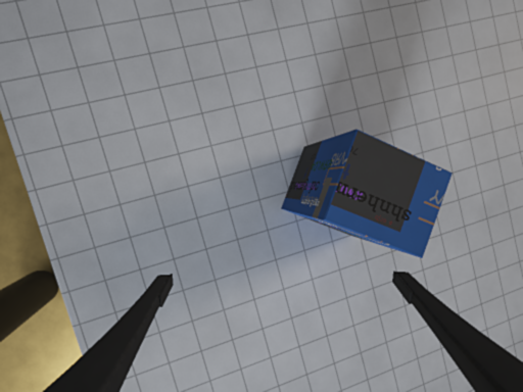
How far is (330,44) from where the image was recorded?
0.996 ft

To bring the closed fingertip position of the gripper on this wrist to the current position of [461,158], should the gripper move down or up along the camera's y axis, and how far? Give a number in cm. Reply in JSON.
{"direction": "up", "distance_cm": 7.6}

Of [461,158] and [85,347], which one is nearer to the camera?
[85,347]

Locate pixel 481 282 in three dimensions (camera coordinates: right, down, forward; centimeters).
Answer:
(22.4, 8.8, 34.5)

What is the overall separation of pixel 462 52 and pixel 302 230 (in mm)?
235

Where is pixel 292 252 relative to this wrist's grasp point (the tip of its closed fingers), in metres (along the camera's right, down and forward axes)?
(0.017, 0.011, 0.139)

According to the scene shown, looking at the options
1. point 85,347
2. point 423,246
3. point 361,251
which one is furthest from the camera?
point 361,251

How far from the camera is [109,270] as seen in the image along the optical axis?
10.70 inches

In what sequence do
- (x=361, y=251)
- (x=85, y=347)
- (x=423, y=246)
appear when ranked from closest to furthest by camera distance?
(x=423, y=246) < (x=85, y=347) < (x=361, y=251)

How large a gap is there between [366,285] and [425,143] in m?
0.147

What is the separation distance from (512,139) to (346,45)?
7.89 inches

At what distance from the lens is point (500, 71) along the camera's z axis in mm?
341

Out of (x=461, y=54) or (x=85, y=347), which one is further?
(x=461, y=54)

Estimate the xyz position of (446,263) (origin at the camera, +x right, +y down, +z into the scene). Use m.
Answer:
(0.184, 0.066, 0.336)

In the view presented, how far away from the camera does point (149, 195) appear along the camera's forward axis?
27.6cm

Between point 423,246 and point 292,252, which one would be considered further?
point 292,252

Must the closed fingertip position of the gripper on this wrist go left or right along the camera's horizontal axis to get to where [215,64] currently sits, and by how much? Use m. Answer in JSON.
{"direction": "left", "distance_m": 0.049}

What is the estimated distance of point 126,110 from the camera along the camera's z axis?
27.0 centimetres

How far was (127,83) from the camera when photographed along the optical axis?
10.63 inches

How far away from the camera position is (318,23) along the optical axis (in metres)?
0.300

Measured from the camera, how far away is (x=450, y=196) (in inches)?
13.15

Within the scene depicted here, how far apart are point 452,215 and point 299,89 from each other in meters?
0.196

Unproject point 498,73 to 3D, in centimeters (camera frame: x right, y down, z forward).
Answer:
(23.7, -12.3, 34.0)

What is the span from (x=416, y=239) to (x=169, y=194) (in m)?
0.188

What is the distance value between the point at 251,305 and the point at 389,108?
220mm

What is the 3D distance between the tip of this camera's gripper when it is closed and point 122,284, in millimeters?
168

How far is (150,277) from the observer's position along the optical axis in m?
0.278
